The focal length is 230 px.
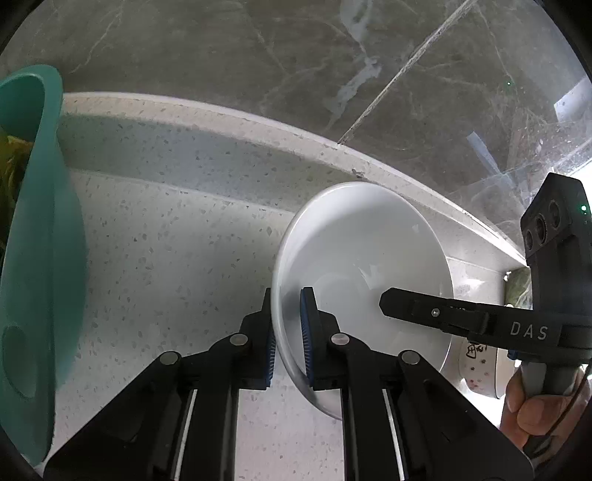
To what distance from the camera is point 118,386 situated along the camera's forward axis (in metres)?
0.098

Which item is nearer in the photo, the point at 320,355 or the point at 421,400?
the point at 421,400

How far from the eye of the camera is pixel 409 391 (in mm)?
46

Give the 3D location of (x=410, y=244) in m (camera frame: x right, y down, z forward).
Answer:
(0.079, 0.003, 0.133)

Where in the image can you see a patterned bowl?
(477,366)

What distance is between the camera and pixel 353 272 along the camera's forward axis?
0.481 ft

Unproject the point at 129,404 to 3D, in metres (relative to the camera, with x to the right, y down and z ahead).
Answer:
(-0.046, 0.048, 0.041)

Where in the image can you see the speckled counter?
(166, 266)

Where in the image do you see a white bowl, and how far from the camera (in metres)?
(363, 266), 0.147 metres

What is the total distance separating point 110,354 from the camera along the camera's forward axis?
0.339ft

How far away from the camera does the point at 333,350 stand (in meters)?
0.067

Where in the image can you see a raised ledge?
(221, 122)

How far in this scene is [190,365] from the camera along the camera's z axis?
6.2 centimetres

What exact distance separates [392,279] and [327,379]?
0.104m

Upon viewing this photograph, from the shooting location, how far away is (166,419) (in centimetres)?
4.1

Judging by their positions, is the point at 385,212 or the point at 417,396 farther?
the point at 385,212

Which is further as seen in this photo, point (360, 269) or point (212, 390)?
point (360, 269)

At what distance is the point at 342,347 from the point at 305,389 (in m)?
0.023

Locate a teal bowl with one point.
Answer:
[40,241]

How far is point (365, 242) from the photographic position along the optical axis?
141mm

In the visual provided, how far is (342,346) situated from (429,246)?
0.102 metres
